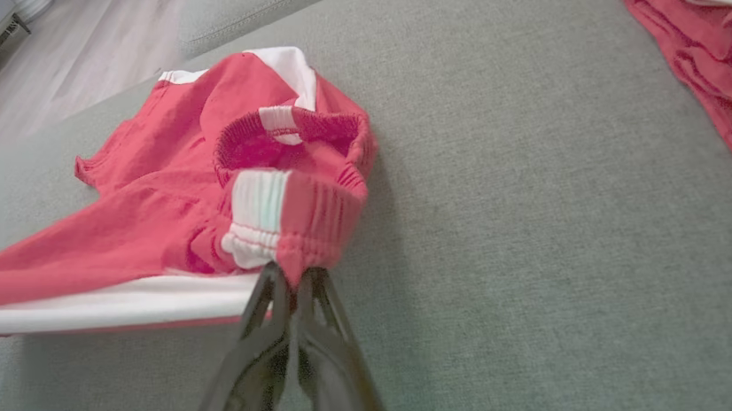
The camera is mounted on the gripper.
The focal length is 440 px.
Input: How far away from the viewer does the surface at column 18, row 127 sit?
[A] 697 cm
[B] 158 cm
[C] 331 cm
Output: [B]
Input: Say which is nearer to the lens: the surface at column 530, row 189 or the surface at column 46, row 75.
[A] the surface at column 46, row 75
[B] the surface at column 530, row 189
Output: [B]
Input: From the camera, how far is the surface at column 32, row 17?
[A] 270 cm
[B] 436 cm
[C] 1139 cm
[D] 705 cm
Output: [A]
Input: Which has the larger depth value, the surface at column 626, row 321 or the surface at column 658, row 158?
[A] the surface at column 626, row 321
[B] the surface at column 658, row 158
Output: [B]
